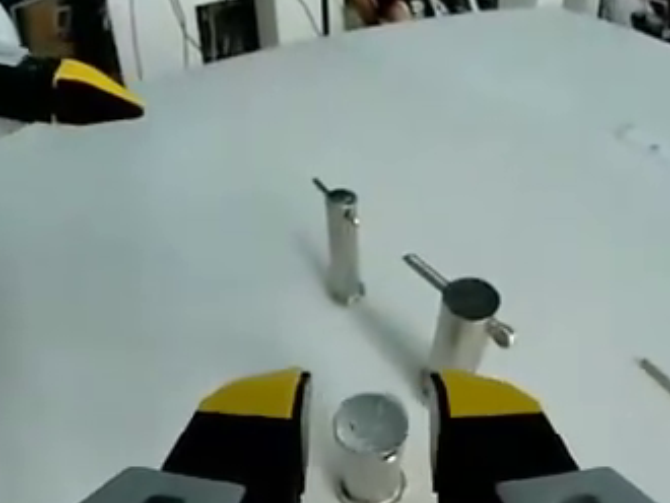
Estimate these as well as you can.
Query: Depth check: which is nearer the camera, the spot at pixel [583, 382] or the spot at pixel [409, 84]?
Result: the spot at pixel [583, 382]
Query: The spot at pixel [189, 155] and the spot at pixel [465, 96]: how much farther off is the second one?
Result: around 6.5cm
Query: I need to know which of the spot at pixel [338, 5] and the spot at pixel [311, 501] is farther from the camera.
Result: the spot at pixel [338, 5]
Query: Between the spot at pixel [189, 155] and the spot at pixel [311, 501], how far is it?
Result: around 28.8cm
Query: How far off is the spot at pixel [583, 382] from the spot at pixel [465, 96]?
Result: around 32.7cm
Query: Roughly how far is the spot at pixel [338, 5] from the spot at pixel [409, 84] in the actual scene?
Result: around 184.5cm
